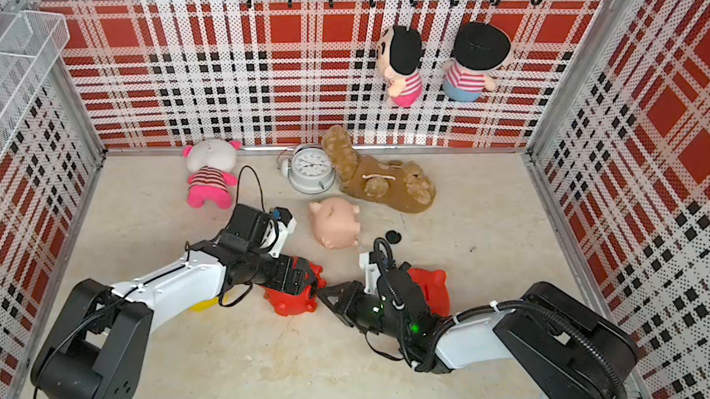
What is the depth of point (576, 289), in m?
0.99
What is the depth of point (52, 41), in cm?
83.9
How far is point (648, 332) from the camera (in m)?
0.89
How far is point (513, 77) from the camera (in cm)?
111.6
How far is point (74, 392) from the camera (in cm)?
46.3
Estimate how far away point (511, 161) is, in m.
1.24
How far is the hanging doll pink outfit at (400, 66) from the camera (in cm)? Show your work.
Opposite edges: (400, 26), (400, 106)
Physical size ≈ 16.6 cm
Size in pixels = 106 - 26 = 80 px
Focal length ≈ 460 px
Distance from the camera = focal length · physical size / size in pixels = 460 · 16.6 / 80 = 95.5 cm
